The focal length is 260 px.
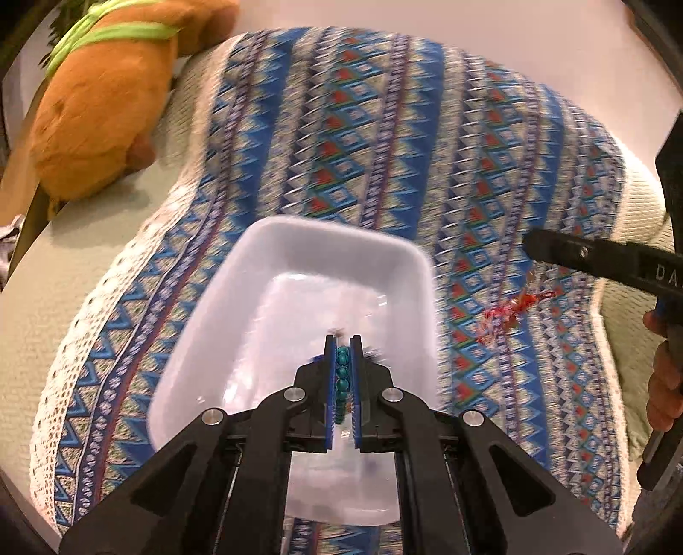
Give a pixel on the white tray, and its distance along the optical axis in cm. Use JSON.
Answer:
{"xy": [299, 239], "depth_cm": 30.8}

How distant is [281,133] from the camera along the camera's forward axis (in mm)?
297

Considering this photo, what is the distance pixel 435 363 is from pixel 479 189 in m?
0.238

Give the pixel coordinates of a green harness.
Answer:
(135, 32)

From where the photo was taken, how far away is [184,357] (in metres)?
0.174

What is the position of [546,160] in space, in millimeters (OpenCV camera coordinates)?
(297, -171, 266)

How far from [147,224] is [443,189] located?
0.382 meters

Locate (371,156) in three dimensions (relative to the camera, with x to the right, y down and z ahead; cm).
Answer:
(3.7, -15.0, 30.0)

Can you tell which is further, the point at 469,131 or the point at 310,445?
the point at 469,131

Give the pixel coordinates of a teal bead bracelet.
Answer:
[342,384]

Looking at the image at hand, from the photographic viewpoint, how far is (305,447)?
65 millimetres

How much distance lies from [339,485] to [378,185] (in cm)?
32.8

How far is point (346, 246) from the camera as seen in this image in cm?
30.6

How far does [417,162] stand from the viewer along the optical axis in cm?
29.8

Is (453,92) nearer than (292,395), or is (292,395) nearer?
(292,395)

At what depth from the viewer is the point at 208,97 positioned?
0.282 m

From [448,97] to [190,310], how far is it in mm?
402

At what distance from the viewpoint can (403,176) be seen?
305mm

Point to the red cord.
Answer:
[512, 308]

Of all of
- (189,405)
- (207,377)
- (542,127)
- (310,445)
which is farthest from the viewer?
(542,127)

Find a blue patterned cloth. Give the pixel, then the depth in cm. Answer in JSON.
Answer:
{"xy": [384, 128], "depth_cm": 28.6}

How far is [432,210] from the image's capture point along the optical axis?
0.315m
